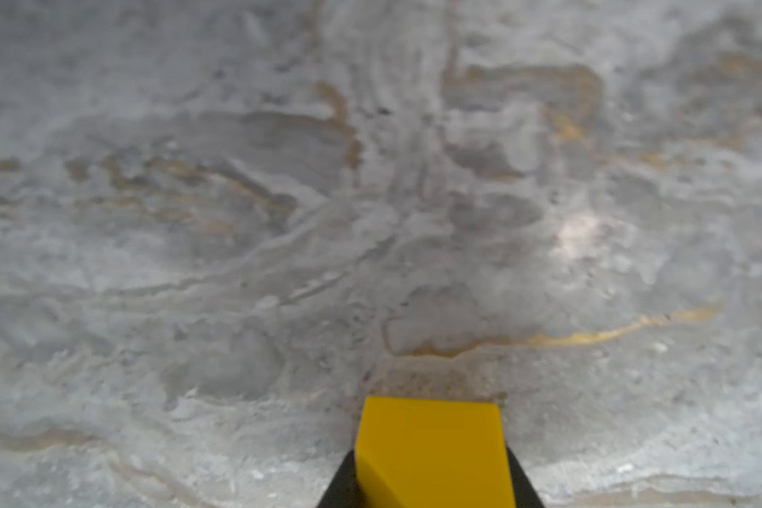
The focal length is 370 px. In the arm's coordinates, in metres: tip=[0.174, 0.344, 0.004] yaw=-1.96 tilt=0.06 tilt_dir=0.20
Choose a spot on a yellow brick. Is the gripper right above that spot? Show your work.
Yellow brick: pixel (434, 507)
Going straight down, the gripper lands at: (433, 470)
Gap right in the picture ~ 0.001 m
Gap up in the picture ~ 0.016 m, ignoring height (the point only appears below the landing spot because of the viewpoint)
Picture right, in the arm's axes = (cos(yaw), sin(yaw)) = (cos(-1.96), sin(-1.96)) = (-0.379, -0.925)
Picture up, in the arm's axes = (-sin(yaw), cos(yaw)) = (0.925, -0.379)
Move = gap right * picture right + gap up * picture up = 0.001 * (-0.379, -0.925) + 0.016 * (0.925, -0.379) = (0.014, -0.007) m
New position = tip + move = (0.174, 0.344) + (0.014, -0.007) = (0.188, 0.337) m
Length of the move = sqrt(0.014**2 + (-0.007)**2) = 0.016 m
Lined up (within 0.02 m)? 0.016 < 0.02, so yes
